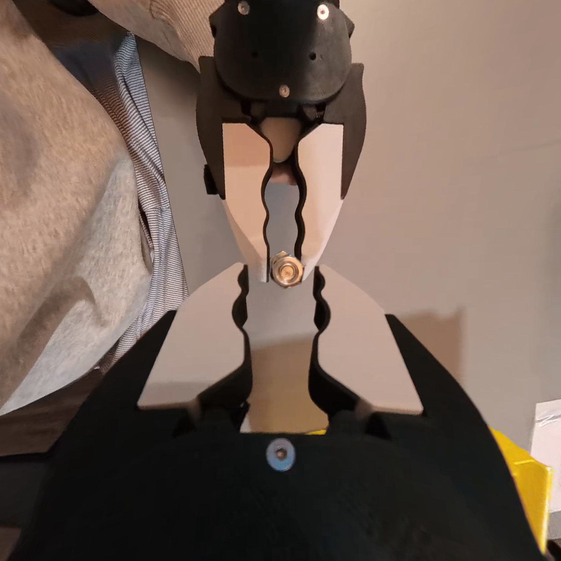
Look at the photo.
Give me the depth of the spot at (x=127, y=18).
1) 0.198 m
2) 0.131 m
1
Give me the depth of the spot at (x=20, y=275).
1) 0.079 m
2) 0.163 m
2
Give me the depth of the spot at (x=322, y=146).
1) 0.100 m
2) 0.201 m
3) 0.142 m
3
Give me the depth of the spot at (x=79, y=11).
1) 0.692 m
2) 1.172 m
1
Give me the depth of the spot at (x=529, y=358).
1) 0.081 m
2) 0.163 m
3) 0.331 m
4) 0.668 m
3
